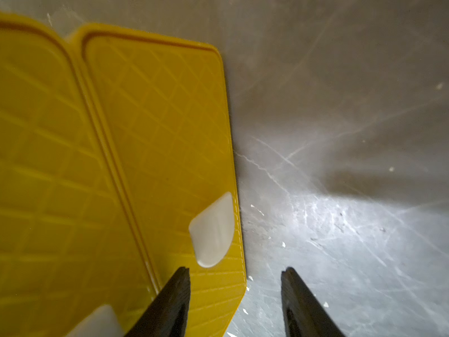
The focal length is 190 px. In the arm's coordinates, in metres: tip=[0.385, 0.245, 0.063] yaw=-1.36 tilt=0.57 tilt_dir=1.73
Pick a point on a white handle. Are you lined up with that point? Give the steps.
White handle: pixel (213, 230)
Spot straight below the gripper: (272, 216)
Error right in the image ≈ -0.025 m
Error up in the image ≈ 0.004 m
Image right, in the arm's axes = (cos(yaw), sin(yaw)) = (cos(-1.36), sin(-1.36)) = (0.209, -0.978)
Image up, in the arm's axes = (-sin(yaw), cos(yaw)) = (0.978, 0.209)
Move = error right · image right + error up · image up = -0.025 · (0.209, -0.978) + 0.004 · (0.978, 0.209) = (-0.001, 0.025) m
Target = tip + move = (0.385, 0.245) + (-0.001, 0.025) = (0.384, 0.270) m
Length of the move = √((-0.001)² + 0.025²) = 0.025 m
Lined up (within 0.02 m)? 0.025 ≥ 0.02, so no
